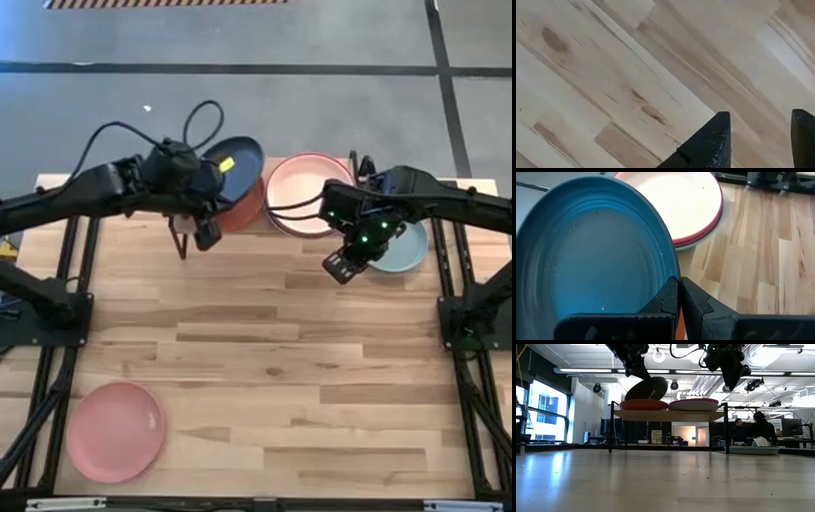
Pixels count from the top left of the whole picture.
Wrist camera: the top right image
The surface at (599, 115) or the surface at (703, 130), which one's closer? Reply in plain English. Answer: The surface at (703, 130) is nearer the lens.
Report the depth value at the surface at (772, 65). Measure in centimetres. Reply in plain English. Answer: 29.0 centimeters, roughly.
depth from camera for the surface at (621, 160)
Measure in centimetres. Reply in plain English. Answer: It's roughly 39.0 centimeters from the lens.
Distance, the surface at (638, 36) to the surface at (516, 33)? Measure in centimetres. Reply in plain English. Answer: I get 13.9 centimeters.
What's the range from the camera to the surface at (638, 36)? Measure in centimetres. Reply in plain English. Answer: 32.7 centimeters from the camera.
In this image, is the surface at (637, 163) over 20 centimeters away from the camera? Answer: yes
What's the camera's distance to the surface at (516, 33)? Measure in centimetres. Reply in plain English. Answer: The camera is 37.3 centimeters from the surface at (516, 33).
